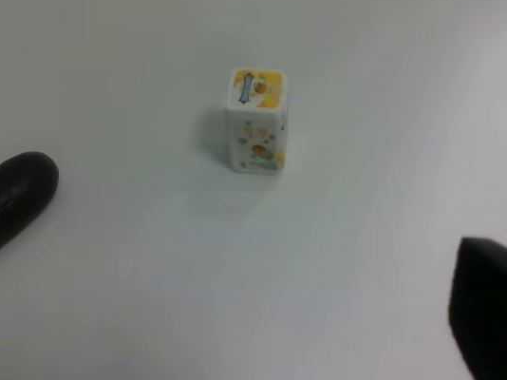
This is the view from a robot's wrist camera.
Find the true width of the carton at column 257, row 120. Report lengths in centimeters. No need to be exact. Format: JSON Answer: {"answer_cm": 4}
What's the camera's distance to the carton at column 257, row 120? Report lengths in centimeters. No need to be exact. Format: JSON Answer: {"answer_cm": 38}
